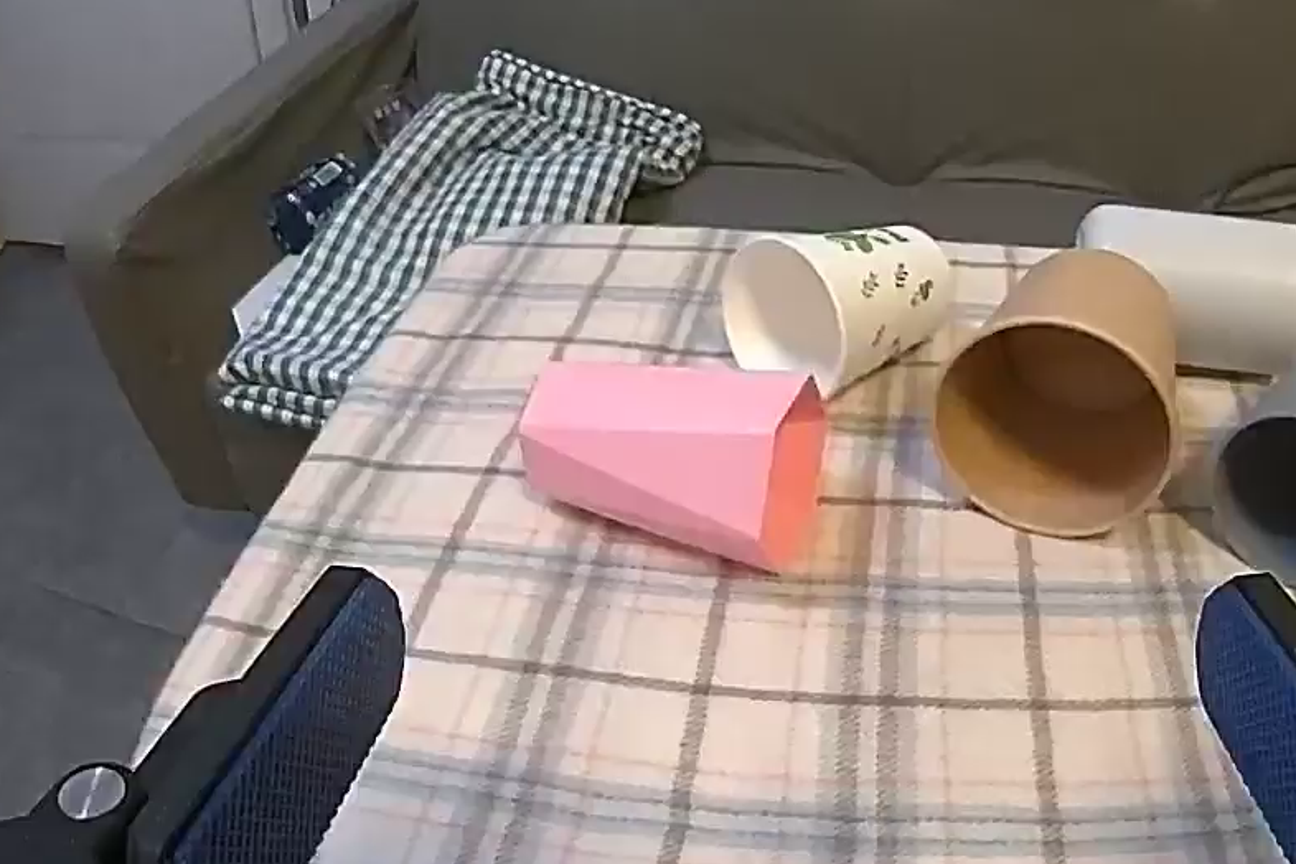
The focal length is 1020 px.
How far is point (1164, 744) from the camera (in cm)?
27.4
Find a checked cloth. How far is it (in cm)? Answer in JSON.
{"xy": [474, 192], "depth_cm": 91.3}
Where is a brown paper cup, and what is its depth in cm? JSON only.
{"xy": [1059, 398], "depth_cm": 40.2}
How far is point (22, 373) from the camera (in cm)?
126.2
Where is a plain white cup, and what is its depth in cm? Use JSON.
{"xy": [1207, 282], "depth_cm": 41.2}
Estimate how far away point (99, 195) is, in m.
0.760
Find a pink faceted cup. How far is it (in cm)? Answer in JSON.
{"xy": [671, 464], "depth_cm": 32.1}
